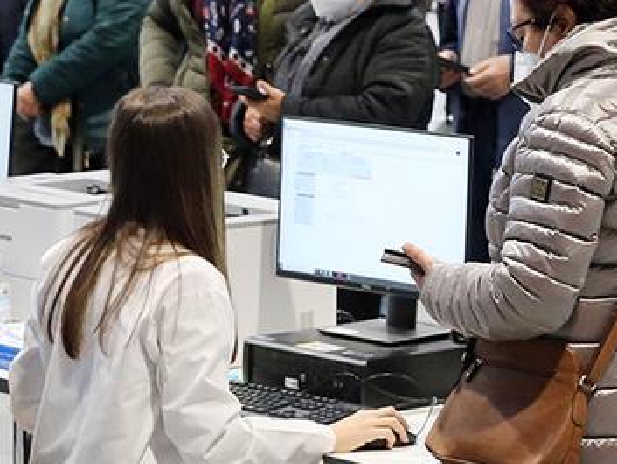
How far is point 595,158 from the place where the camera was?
3.44 metres

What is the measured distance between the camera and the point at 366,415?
3983 mm

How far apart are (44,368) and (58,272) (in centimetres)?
18

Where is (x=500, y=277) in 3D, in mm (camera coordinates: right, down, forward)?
(268, 64, 3490)

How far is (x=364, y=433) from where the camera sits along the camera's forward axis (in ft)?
12.9

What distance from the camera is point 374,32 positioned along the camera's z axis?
233 inches

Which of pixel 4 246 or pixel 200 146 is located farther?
pixel 4 246

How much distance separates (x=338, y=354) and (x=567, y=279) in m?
0.97

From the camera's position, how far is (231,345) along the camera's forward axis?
11.8 ft

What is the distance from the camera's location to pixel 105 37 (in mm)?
7031

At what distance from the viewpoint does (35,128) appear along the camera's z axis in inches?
285

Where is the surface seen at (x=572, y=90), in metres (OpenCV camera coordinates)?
(0.37, -0.20, 3.52)

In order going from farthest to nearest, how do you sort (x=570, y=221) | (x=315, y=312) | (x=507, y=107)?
(x=507, y=107) → (x=315, y=312) → (x=570, y=221)

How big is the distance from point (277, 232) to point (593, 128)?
1406 millimetres

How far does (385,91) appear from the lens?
5.92 meters

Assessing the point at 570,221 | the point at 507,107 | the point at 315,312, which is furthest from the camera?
the point at 507,107

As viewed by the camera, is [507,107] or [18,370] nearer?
[18,370]

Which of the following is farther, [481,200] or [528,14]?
[481,200]

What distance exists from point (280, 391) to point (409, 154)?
504 mm

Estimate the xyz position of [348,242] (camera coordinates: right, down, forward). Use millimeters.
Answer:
(74, 19, 4620)

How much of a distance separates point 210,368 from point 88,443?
211 mm

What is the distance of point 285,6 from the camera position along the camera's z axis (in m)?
6.41

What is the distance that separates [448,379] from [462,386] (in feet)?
2.30
